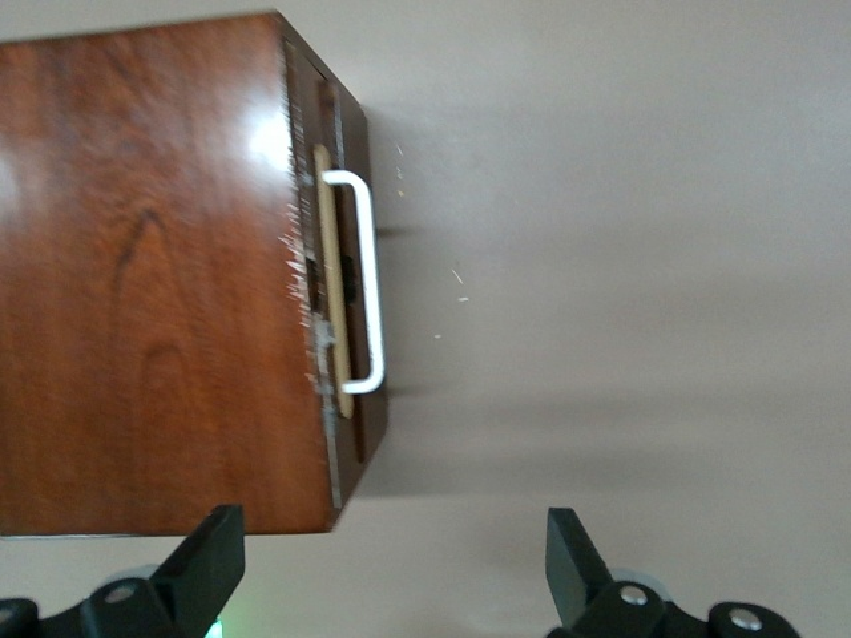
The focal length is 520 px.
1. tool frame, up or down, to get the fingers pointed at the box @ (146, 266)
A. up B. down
A. up
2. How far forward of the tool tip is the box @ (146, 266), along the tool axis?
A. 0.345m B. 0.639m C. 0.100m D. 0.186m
D. 0.186m
